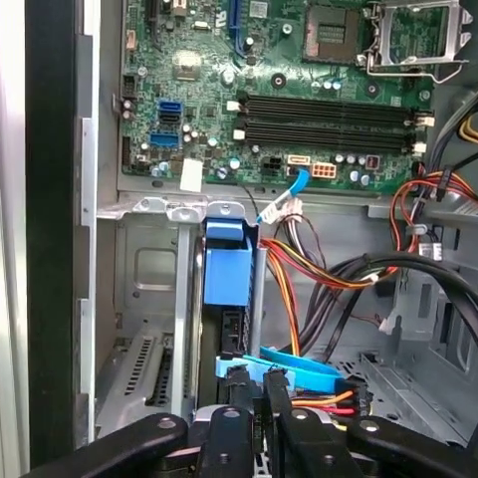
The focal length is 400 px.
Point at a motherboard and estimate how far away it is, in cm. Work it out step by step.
Pixel: (251, 89)
Edges: (122, 82), (430, 100)
Apparent size = √((430 - 122)² + (100 - 82)²) = 309 px
Actual size ≈ 25.0 cm
Depth = focal length · actual size / apparent size = 400 · 25.0 / 309 = 32.4 cm
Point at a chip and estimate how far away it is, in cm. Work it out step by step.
Pixel: (331, 40)
Edges: (306, 32), (357, 37)
Apparent size = √((357 - 306)² + (37 - 32)²) = 51 px
Actual size ≈ 4.2 cm
Depth = focal length · actual size / apparent size = 400 · 4.2 / 51 = 32.9 cm
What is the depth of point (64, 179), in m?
0.160
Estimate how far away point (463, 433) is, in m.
0.257
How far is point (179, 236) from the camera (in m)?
0.187
